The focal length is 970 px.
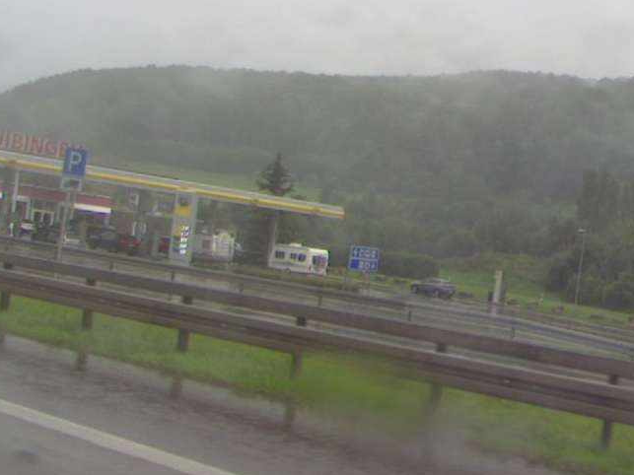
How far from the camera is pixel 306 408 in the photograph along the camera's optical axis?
1021cm

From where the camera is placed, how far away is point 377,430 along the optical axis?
9.19 meters

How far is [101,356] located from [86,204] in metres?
11.0

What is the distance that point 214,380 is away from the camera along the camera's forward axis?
1115cm

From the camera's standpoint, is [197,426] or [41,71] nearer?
[197,426]

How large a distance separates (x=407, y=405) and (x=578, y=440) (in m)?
1.95

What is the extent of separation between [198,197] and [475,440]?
212ft

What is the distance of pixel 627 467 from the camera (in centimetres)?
780

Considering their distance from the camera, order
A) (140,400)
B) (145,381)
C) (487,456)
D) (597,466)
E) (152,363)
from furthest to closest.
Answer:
(152,363)
(145,381)
(140,400)
(487,456)
(597,466)

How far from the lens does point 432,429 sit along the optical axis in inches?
360

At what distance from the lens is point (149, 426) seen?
8.10 metres

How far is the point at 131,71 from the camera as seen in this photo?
23082mm

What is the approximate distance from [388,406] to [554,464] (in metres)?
2.29

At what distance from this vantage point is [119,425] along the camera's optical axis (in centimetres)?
813

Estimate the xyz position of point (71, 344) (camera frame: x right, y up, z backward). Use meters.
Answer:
(-2.95, -1.30, -13.06)

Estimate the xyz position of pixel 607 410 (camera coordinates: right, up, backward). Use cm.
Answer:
(255, -147, -825)

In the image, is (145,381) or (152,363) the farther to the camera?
(152,363)

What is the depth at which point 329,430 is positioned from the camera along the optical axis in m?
10.2

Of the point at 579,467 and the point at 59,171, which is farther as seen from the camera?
the point at 59,171

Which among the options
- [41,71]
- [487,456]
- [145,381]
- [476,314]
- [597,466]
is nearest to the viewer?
[597,466]

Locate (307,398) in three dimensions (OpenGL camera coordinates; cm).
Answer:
(-7, -161, -1031)

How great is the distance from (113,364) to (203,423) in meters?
4.24

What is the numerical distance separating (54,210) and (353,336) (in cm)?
1394
